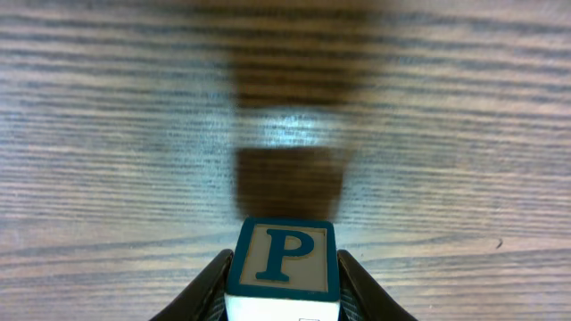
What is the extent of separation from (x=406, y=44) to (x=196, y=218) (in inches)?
3.38

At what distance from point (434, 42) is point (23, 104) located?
10.5 centimetres

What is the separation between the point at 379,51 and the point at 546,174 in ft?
0.229

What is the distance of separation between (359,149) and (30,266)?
151mm

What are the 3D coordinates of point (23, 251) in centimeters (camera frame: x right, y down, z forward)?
(-10.9, 3.9, 12.1)

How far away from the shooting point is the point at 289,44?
0.215ft

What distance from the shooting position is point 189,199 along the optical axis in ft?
0.323

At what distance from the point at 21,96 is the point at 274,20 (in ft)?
0.227

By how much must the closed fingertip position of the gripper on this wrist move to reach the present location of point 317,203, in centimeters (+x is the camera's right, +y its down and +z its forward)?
(1.2, -2.0, 0.4)

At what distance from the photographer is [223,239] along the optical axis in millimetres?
113

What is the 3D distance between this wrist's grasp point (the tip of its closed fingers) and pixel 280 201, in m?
0.021

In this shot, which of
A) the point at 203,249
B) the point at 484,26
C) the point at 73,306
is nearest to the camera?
the point at 484,26

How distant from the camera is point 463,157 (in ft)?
0.279

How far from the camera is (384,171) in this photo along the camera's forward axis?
8.9 centimetres

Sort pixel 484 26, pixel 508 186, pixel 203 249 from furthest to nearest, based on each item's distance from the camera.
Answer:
1. pixel 203 249
2. pixel 508 186
3. pixel 484 26

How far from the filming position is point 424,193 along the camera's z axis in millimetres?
95

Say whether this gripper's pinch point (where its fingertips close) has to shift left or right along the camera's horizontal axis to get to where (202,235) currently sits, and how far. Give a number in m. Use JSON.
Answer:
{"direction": "left", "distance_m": 0.031}

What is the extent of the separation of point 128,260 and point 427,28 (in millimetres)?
136

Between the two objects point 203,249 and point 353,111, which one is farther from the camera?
point 203,249

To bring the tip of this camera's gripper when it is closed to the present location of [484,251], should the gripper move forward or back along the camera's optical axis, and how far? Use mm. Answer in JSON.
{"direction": "forward", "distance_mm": 19}

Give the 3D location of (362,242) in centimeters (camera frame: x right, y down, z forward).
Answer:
(3.1, 3.3, 11.3)

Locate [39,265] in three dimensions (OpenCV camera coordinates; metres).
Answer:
(-0.108, 0.047, 0.128)

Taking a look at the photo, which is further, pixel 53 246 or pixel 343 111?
pixel 53 246

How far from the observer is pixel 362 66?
0.068 metres

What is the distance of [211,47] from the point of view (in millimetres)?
66

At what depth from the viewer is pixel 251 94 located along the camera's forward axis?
2.89 inches
